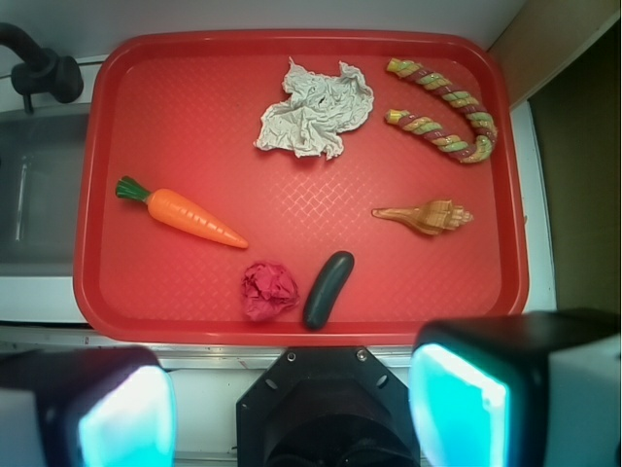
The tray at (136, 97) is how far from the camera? 12.1 inches
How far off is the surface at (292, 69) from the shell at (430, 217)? 7.6 inches
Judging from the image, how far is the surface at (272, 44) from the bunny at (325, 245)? Bunny not found
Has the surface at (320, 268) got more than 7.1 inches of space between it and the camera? Yes
